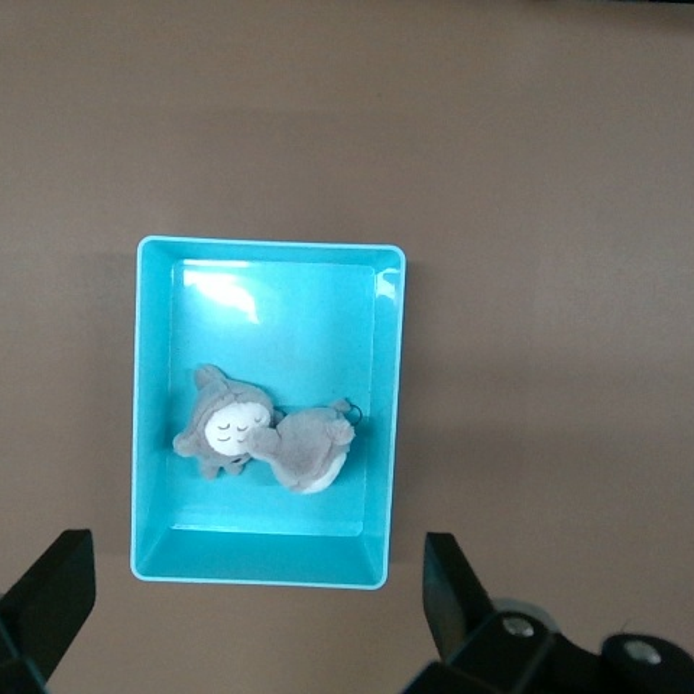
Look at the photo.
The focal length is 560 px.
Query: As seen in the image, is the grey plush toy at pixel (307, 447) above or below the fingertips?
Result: Above
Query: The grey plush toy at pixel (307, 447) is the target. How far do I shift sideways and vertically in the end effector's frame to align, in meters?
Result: Right 0.022 meters, down 0.060 meters
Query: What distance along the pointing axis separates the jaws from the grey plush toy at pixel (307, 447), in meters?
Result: Around 0.367 meters
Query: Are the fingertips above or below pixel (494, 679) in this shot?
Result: Above
